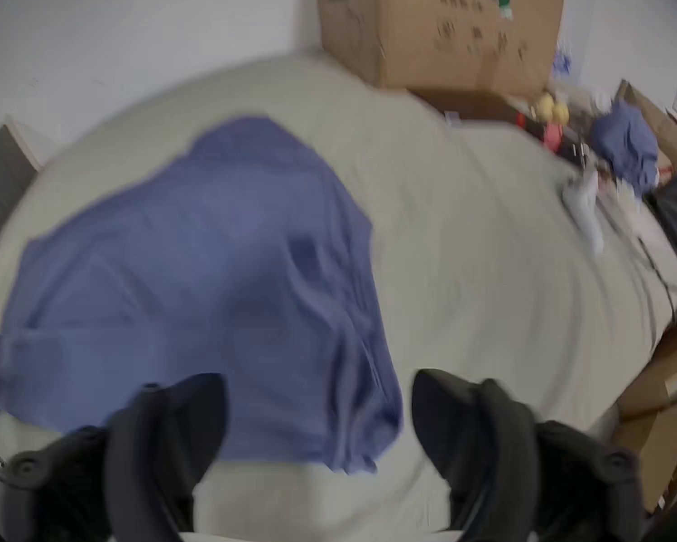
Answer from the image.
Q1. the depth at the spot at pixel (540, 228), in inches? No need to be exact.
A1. From the lens, the spot at pixel (540, 228) is about 10 in away.

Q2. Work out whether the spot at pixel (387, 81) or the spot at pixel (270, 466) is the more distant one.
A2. Out of the spot at pixel (387, 81) and the spot at pixel (270, 466), the one further from the camera is the spot at pixel (387, 81).

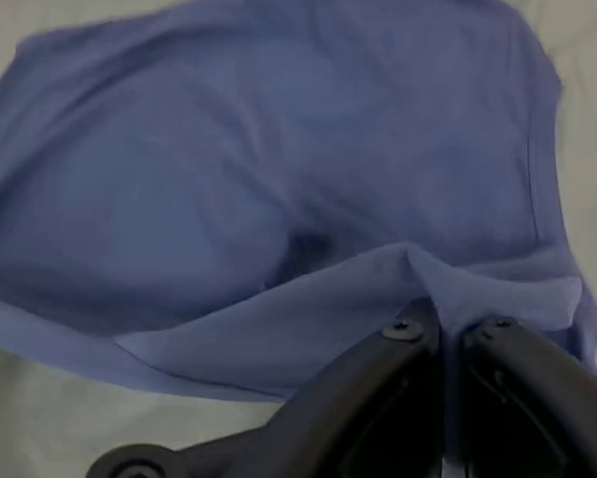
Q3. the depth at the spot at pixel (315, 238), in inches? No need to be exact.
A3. From the lens, the spot at pixel (315, 238) is about 11 in away.

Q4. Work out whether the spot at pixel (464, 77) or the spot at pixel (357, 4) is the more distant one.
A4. Out of the spot at pixel (464, 77) and the spot at pixel (357, 4), the one further from the camera is the spot at pixel (357, 4).

